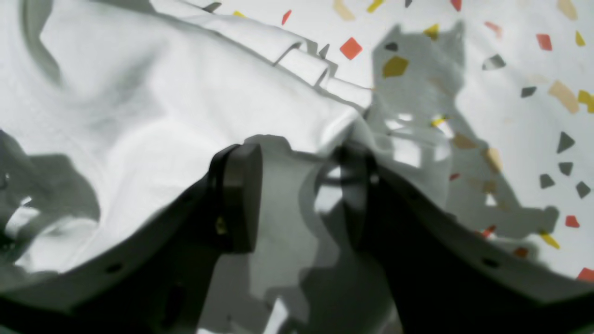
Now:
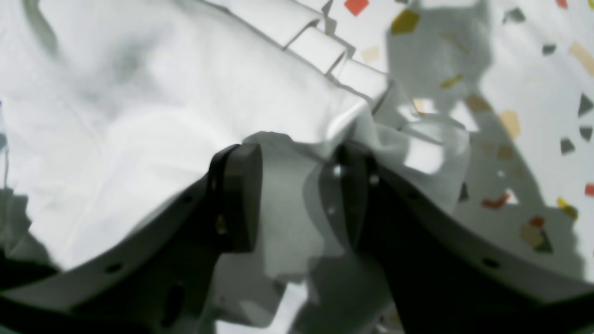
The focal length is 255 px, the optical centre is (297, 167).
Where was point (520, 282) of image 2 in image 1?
on the gripper
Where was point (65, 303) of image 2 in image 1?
on the gripper
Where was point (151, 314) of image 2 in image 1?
on the gripper
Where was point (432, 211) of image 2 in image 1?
on the gripper
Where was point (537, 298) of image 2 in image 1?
on the gripper
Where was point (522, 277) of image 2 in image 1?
on the gripper
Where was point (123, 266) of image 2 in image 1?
on the gripper
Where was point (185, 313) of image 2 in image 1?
on the gripper
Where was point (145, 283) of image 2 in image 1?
on the gripper
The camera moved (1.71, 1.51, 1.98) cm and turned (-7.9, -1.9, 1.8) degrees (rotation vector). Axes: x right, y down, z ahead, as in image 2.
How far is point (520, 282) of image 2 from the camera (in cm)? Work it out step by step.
Match in image 1: it moves with the camera, so can't triangulate
Depth by eye ≈ 4.7 cm
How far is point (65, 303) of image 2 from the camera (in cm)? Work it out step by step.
Match in image 1: it moves with the camera, so can't triangulate
Depth by eye ≈ 4.3 cm
